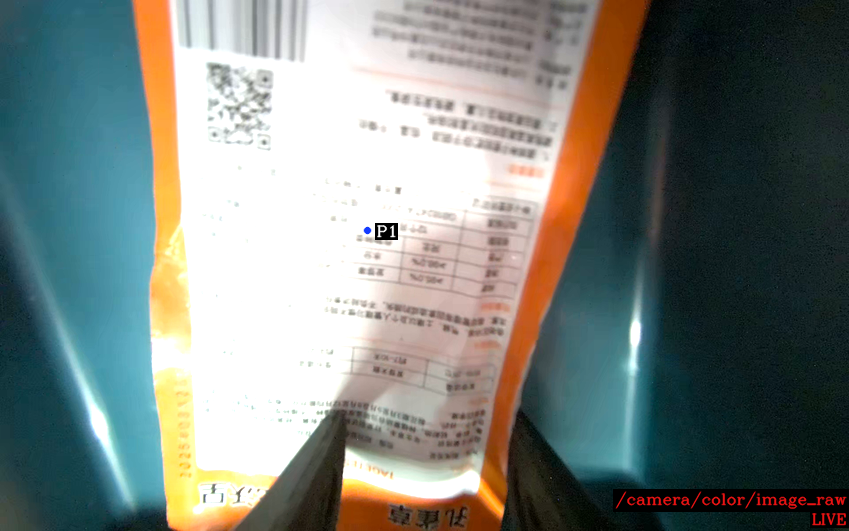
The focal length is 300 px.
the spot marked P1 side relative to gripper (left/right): Left.
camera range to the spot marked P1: 3 inches.
